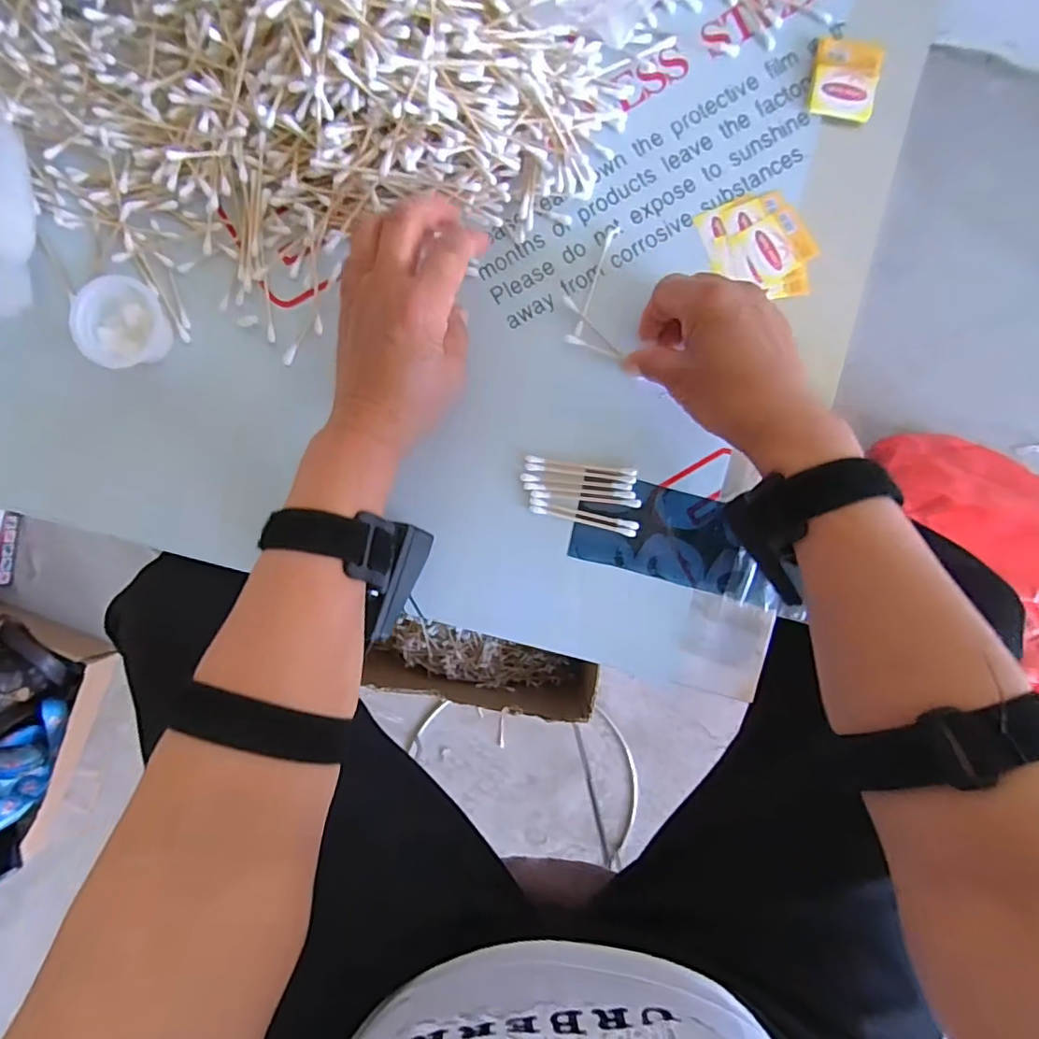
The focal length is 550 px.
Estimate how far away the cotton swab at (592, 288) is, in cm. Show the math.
Edges: (613, 225), (606, 350)
Actual size: about 8.3 cm
Apparent size = sqrt((613 - 606)^2 + (350 - 225)^2) = 125 px
Distance = focal length * actual size / apparent size = 550 * 8.3 / 125 = 36.5 cm
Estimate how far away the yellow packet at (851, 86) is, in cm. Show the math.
Edges: (851, 38), (839, 120)
Actual size: about 5.4 cm
Apparent size = sqrt((851 - 839)^2 + (120 - 38)^2) = 83 px
Distance = focal length * actual size / apparent size = 550 * 5.4 / 83 = 35.8 cm
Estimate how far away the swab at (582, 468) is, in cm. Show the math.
Edges: (523, 462), (634, 469)
Actual size: about 7.4 cm
Apparent size = sqrt((634 - 523)^2 + (469 - 462)^2) = 111 px
Distance = focal length * actual size / apparent size = 550 * 7.4 / 111 = 36.7 cm
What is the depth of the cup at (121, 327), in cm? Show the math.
Edges: (68, 321), (170, 322)
Actual size: about 6.4 cm
Apparent size = sqrt((170 - 68)^2 + (322 - 321)^2) = 102 px
Distance = focal length * actual size / apparent size = 550 * 6.4 / 102 = 34.5 cm
